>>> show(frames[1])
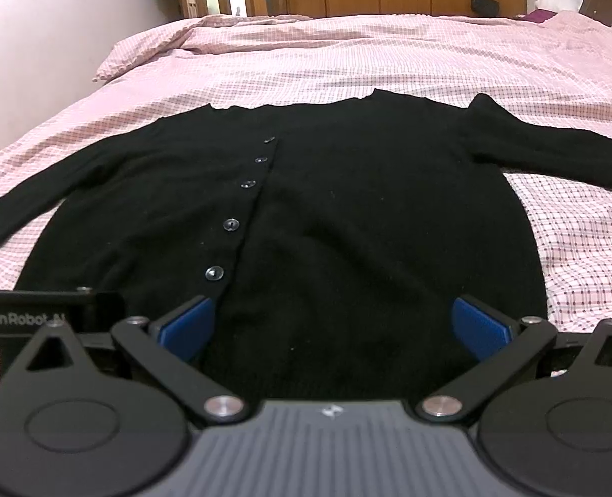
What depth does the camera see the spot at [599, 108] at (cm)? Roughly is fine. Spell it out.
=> thirty-eight centimetres
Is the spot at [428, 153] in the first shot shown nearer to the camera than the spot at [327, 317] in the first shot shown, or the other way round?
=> the spot at [327, 317] in the first shot shown
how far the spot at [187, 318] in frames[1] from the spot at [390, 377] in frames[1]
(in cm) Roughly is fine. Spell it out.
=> ten centimetres
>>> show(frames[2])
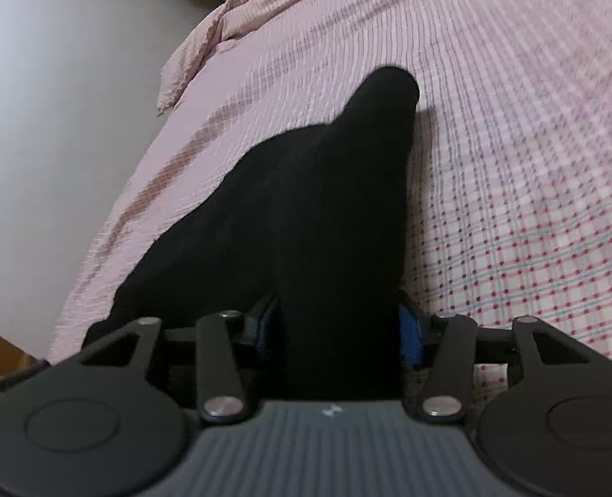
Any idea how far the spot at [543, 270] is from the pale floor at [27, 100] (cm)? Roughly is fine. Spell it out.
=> two hundred twenty-four centimetres
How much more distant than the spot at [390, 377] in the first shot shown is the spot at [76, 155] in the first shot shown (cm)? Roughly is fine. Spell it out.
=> twenty-seven centimetres
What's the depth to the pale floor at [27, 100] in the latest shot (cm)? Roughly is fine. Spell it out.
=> one hundred forty-eight centimetres
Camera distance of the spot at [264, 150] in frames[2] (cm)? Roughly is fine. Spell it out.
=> twenty-six centimetres
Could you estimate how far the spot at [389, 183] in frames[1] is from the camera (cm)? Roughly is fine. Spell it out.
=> twenty-eight centimetres
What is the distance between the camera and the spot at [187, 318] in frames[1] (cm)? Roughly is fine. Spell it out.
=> eleven centimetres
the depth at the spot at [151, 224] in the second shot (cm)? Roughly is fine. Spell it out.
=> fifty-two centimetres
